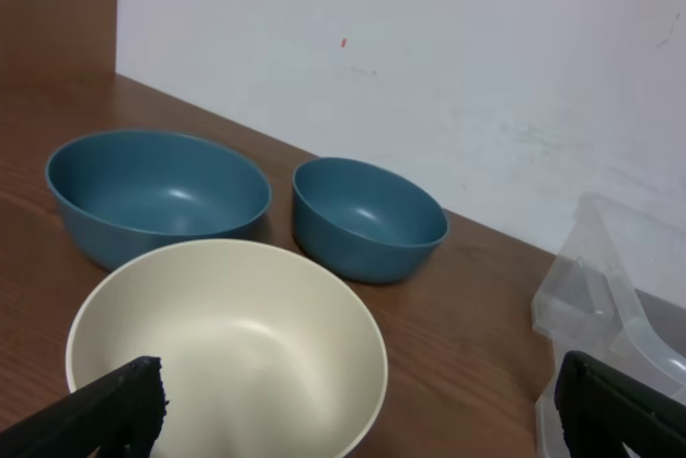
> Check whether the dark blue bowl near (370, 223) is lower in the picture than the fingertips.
no
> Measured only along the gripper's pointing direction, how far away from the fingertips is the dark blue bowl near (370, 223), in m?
0.383
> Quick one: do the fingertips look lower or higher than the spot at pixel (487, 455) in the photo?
higher
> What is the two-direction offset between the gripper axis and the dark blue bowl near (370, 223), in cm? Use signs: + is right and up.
[2.2, -14.1]
